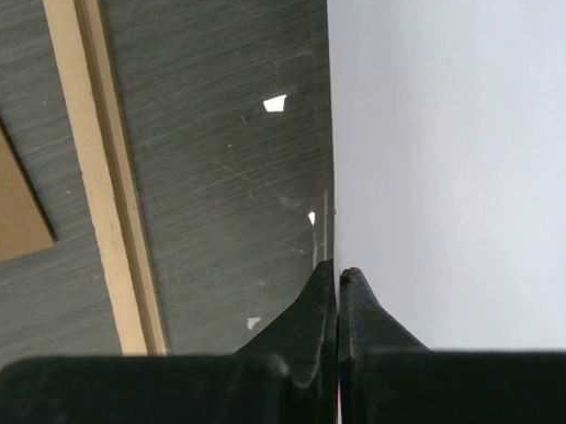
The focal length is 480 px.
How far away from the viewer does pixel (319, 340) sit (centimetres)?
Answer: ~9 cm
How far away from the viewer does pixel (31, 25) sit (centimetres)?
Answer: ~26 cm
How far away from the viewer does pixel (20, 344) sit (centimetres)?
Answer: ~32 cm
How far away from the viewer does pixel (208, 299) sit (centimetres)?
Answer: ~30 cm
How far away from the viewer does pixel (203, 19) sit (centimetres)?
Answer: ~26 cm
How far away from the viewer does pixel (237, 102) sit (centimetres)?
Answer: ~27 cm
